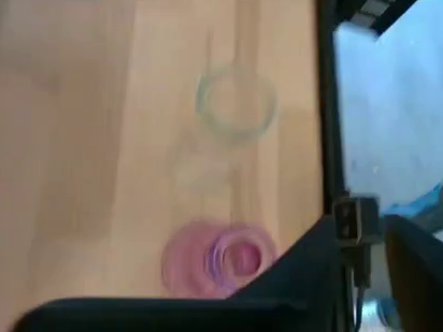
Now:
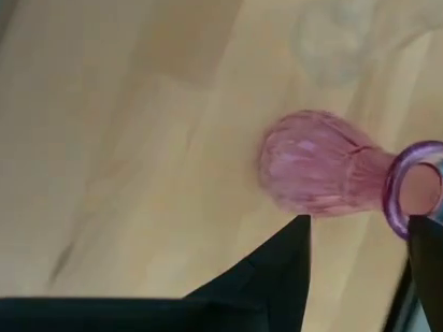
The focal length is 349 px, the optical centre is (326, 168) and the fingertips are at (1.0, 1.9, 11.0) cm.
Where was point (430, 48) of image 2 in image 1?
[280, 134]
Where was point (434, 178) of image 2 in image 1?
[242, 251]
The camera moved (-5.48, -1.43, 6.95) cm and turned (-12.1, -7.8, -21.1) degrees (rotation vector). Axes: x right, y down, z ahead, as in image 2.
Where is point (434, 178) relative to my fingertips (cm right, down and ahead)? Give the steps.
Same point in image 1: (242, 251)
Lens distortion: small
With the camera's turn undone = (242, 251) rotated by (12.1, 7.8, 21.1) degrees = (281, 151)
Parallax in x = 281 - 434 = -153 px
Pixels from centre = 281 - 326 = -45 px
Depth = (focal length * move right - pixels from centre * move ahead) / parallax = (349 * (-5.48) - (-45) * 6.95) / (-153) = (-1912.52 - (-312.75)) / (-153) = -1599.77 / (-153) = 10.5 cm
Right of the camera = (x - centre x) * depth / focal length = (434 - 326) * 10.5 / 349 = 3.2 cm
Down from the camera = (y - centre y) * depth / focal length = (178 - 168) * 10.5 / 349 = 0.3 cm
Offset = (right, down, depth) - fingertips = (3.2, 0.3, 10.5) - (1.0, 1.9, 11.0) = (2.2, -1.6, -0.5) cm
Would closing now pinch that exact spot? maybe
